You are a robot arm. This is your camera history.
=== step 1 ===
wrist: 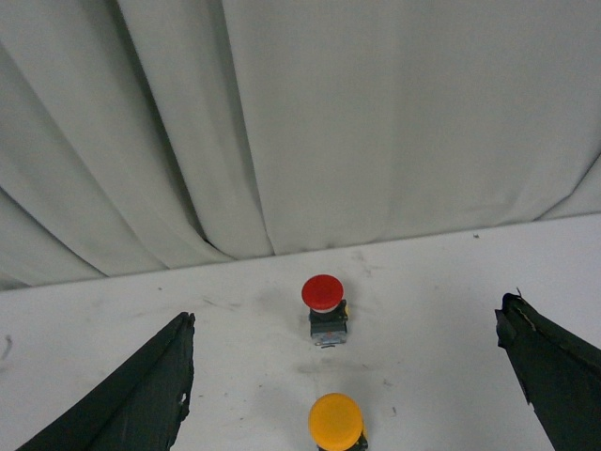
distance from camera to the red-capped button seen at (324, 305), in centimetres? 33.1 centimetres.
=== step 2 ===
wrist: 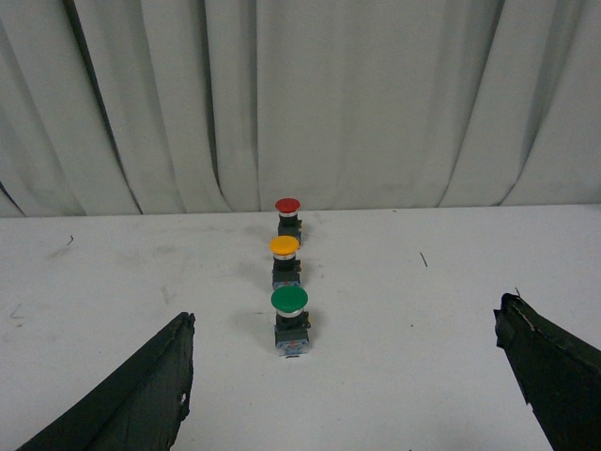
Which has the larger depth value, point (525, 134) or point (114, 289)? Point (525, 134).
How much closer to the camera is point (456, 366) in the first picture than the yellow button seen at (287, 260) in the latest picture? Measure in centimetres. 12.4 centimetres.
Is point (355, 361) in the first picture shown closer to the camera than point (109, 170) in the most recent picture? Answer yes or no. Yes.
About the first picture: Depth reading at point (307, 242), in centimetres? 45.6 centimetres.
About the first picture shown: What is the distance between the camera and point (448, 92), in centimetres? 30.8 centimetres.
